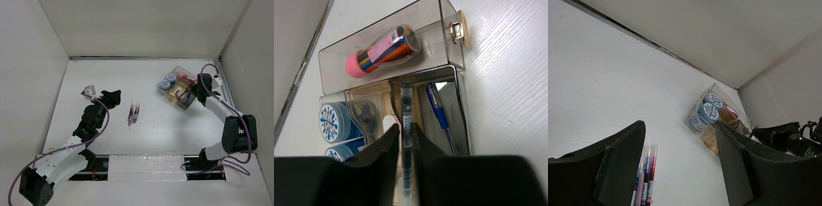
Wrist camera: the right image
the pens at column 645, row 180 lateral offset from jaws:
left: 77 millimeters
